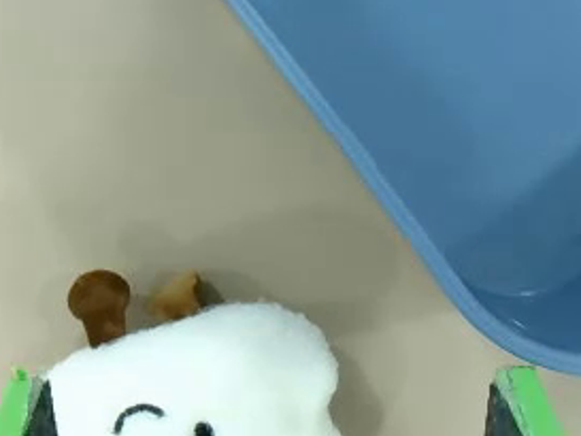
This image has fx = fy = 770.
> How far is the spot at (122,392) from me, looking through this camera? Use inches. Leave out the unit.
8.1
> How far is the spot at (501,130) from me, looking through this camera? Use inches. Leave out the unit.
9.5
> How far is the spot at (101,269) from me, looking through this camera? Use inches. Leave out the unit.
10.0
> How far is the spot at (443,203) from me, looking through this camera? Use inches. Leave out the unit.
9.5
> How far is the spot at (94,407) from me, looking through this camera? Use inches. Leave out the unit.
8.1
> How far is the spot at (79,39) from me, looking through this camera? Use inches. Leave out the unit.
10.3
